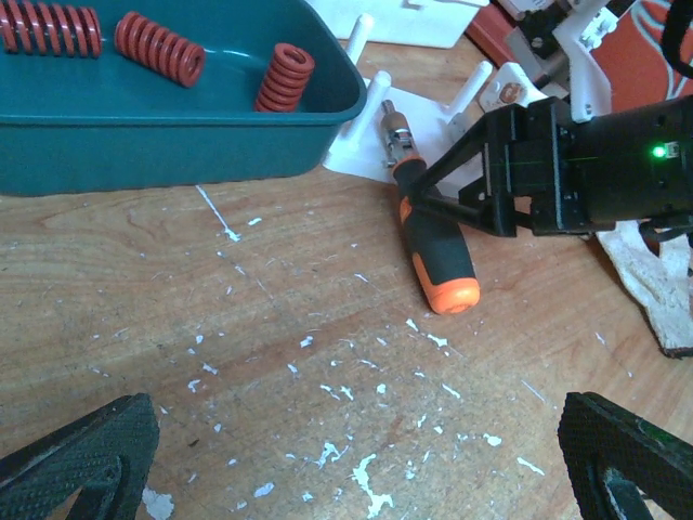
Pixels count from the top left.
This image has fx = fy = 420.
In a straight line, how far is the teal bin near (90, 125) from the fingertips? Use a full sentence.
Measured at the fingertips, my distance to the teal bin is 7.0 inches.
Determine if the screwdriver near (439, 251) is positioned left of the end effector. (Y/N)
N.
how far in front of the tool tip is the screwdriver, along the approach
Use a full sentence.
For the fingertips to be even with the screwdriver, the arm must advance 7.1 inches.
